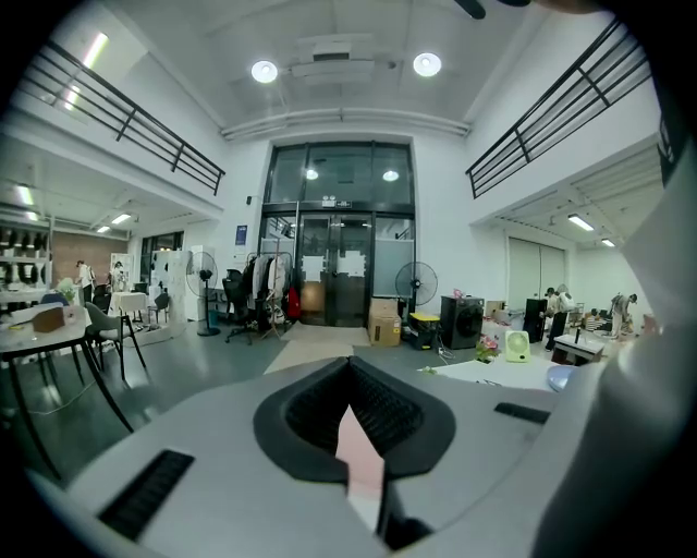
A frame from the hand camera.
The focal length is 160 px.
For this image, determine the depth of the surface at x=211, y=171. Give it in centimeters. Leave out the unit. 313.8
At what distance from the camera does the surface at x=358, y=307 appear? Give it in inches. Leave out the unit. 147.9
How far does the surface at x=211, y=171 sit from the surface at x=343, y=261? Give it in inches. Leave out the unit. 166.7
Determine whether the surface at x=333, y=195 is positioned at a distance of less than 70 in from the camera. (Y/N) N
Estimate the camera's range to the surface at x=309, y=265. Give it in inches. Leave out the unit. 150.7
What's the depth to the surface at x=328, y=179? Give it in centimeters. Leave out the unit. 382.7
